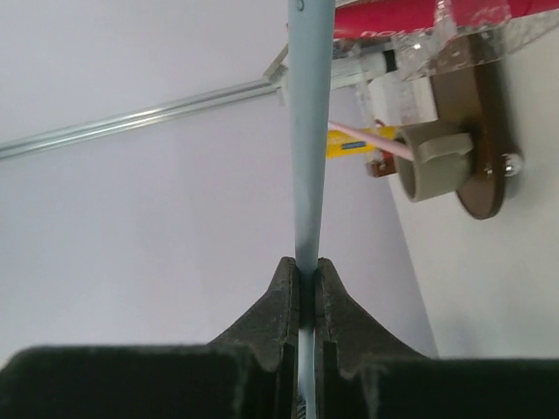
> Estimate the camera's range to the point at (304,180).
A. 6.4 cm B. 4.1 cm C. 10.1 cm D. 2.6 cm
C
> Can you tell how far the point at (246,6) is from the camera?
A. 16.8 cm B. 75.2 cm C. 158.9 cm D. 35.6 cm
B
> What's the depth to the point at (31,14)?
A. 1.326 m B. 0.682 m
B
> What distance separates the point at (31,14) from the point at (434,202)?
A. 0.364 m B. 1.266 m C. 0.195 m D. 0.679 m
D
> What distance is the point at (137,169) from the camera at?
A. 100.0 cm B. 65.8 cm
A
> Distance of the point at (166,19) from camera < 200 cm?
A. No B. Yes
B
